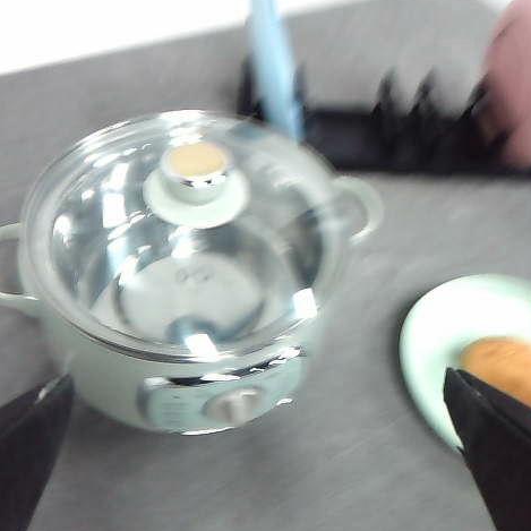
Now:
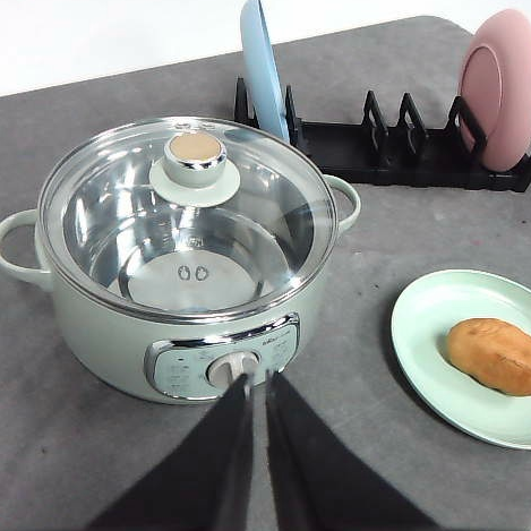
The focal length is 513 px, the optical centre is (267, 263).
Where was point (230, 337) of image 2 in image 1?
[230, 374]
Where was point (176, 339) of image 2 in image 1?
[171, 376]
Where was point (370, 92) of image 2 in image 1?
[384, 76]
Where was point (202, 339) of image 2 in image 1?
[199, 376]
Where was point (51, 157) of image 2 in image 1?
[41, 148]
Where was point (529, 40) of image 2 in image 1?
out of view
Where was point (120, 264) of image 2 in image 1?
[113, 274]
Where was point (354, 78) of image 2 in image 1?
[368, 56]
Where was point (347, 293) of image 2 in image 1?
[357, 303]
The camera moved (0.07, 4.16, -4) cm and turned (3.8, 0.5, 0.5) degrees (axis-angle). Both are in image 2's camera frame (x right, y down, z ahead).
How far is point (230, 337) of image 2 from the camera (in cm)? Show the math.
In image 1: (230, 374)
Lens distortion: small
Corrected for the turn = (230, 374) rotated by (-3.8, -0.5, -0.5) degrees = (226, 411)
Disparity in y = 411 - 337 = 74 px
Pixels from centre = 411 - 263 = 148 px
Depth = (focal length * move down - pixels from centre * move ahead) / disparity = (513 * 4.16 - 148 * (-4)) / 74 = (2134.08 - (-592)) / 74 = 2726.08 / 74 = 36.8 cm
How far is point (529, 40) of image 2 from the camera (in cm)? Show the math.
In image 1: out of view, so can't triangulate
Depth ≈ 57.4 cm
